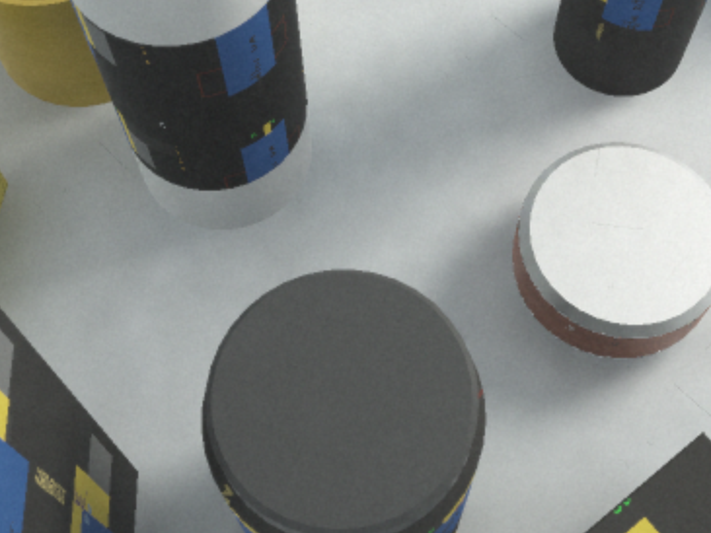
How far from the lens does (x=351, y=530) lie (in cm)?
33.8

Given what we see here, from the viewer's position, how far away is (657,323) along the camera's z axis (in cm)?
47.2

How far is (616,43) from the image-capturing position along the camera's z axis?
0.51 meters

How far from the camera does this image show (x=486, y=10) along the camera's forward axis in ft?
1.86

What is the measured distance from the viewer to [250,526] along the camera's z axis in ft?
1.18
